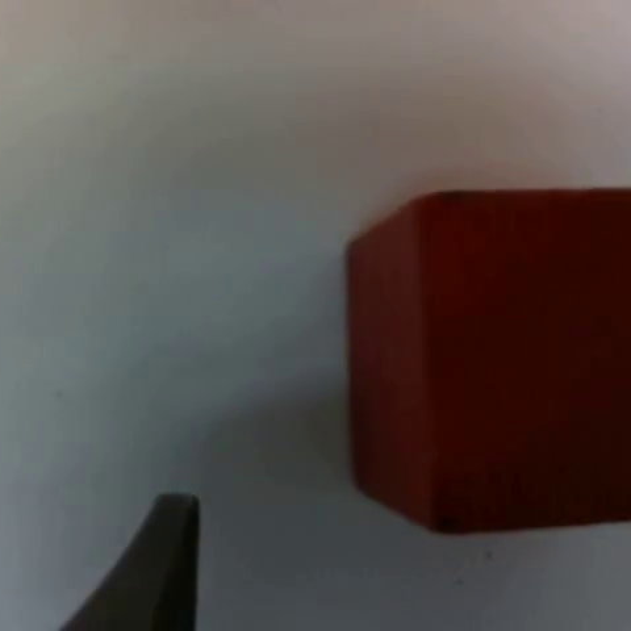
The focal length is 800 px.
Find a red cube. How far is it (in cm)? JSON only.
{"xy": [502, 303], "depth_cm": 11.4}
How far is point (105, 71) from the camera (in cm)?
16.3
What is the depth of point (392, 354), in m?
0.129
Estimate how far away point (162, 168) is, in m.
0.163
